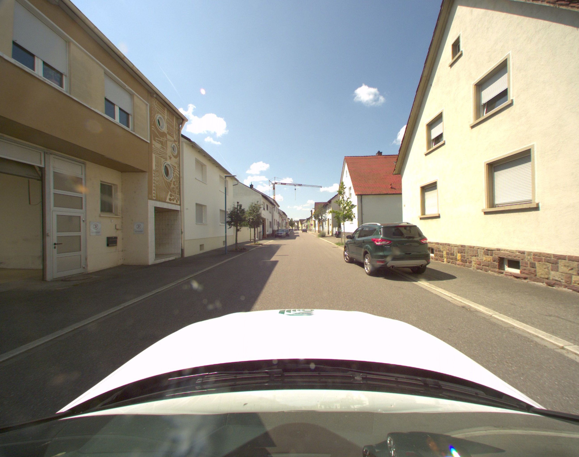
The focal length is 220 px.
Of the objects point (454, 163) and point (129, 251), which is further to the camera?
point (129, 251)

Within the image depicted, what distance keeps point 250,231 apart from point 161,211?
16674mm

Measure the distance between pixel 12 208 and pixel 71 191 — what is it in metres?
2.89

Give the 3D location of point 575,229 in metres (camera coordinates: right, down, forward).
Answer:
(5.85, 0.06, 4.50)

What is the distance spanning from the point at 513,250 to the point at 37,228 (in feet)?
50.2

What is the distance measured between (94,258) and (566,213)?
13610 millimetres

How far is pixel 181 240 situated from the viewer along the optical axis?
38.8 feet

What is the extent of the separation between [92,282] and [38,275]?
6.88 ft

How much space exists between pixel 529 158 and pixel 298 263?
7757 millimetres

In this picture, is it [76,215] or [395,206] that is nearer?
[76,215]

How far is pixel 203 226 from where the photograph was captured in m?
14.5

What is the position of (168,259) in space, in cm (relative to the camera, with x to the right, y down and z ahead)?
(-611, 155, 1063)

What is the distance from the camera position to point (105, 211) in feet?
28.7

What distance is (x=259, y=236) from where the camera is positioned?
105 feet

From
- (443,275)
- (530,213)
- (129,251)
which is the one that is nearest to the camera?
(530,213)

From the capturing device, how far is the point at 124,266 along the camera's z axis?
8.92 meters

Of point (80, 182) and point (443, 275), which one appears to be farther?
point (80, 182)

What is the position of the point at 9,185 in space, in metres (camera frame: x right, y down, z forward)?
(-10.37, -1.51, 7.91)

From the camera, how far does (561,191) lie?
471cm

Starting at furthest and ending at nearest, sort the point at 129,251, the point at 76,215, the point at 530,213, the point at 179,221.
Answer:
1. the point at 179,221
2. the point at 129,251
3. the point at 76,215
4. the point at 530,213

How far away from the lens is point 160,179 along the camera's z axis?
33.3 feet

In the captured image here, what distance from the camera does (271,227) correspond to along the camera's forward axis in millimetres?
43617

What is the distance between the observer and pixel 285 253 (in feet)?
44.6
